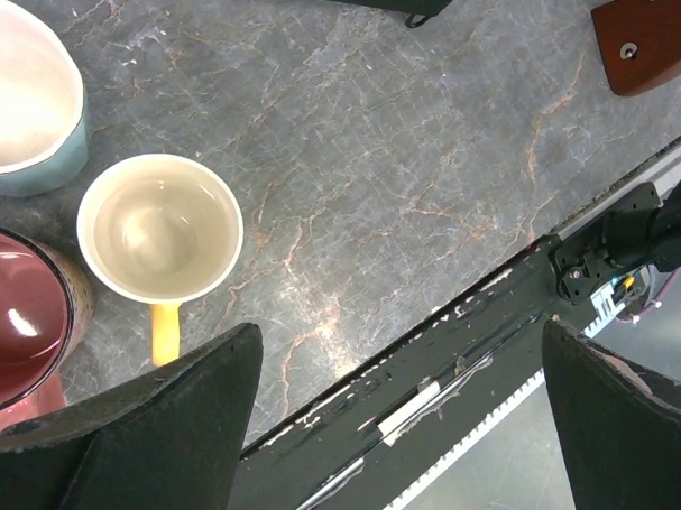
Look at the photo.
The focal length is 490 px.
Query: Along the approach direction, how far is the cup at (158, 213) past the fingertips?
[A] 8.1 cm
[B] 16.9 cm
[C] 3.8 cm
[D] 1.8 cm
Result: [B]
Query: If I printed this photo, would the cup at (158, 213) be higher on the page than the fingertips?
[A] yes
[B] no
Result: [A]
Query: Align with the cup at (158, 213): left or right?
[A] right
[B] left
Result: [B]
